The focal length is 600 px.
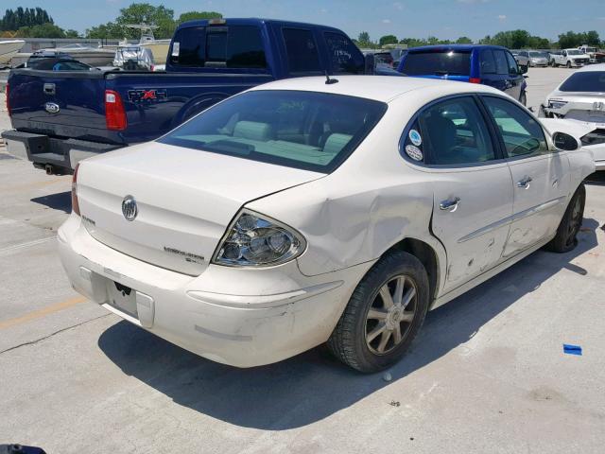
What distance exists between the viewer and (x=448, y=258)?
11.8 ft

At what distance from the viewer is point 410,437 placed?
284cm

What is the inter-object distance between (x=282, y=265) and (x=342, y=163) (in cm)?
71

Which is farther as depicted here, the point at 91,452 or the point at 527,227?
the point at 527,227

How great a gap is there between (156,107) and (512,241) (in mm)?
3501

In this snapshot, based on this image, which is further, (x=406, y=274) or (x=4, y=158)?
(x=4, y=158)

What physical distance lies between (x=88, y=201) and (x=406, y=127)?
5.97 feet

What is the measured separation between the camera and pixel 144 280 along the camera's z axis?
288cm

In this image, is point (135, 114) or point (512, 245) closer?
point (512, 245)

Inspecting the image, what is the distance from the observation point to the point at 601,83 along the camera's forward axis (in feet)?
29.5

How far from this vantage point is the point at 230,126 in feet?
12.5

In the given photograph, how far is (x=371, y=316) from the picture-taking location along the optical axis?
3209 mm

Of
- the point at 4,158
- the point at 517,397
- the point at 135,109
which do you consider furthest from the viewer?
the point at 4,158

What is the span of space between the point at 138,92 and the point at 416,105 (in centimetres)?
310

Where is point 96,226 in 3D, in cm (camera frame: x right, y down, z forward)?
(-111, 0, 326)

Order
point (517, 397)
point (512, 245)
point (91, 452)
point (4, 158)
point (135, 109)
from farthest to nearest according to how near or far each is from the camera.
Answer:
point (4, 158)
point (135, 109)
point (512, 245)
point (517, 397)
point (91, 452)

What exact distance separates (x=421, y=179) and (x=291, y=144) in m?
0.76

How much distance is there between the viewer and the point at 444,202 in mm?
3459

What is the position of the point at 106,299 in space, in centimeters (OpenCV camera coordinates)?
(-102, 38, 315)

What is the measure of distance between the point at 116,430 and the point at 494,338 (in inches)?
92.2

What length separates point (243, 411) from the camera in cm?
303

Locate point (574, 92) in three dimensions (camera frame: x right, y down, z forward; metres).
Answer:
(4.10, -2.03, 9.12)

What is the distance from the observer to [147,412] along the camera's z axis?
2988 millimetres
